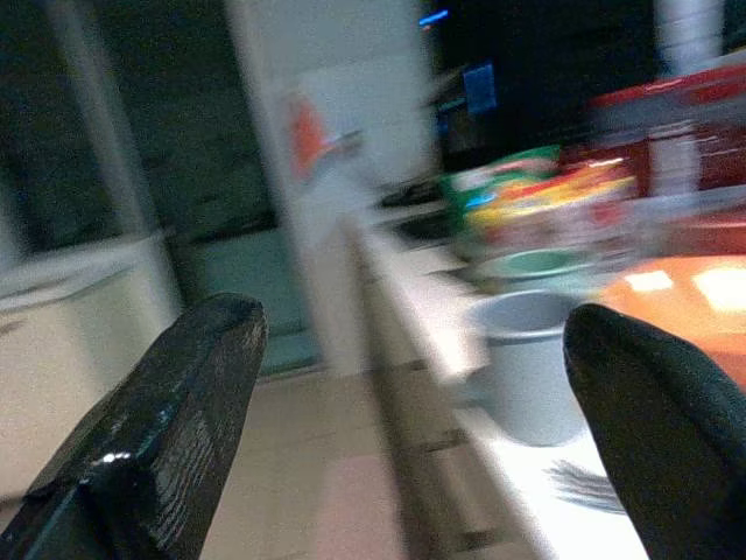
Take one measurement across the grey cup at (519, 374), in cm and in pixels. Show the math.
True size ≈ 10.8 cm
Edge pixels: (515, 293), (523, 444)
Size in pixels = √((523 - 515)² + (444 - 293)²) = 151 px
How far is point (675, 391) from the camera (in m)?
0.07
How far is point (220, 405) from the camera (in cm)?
7.5
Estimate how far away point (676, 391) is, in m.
0.07
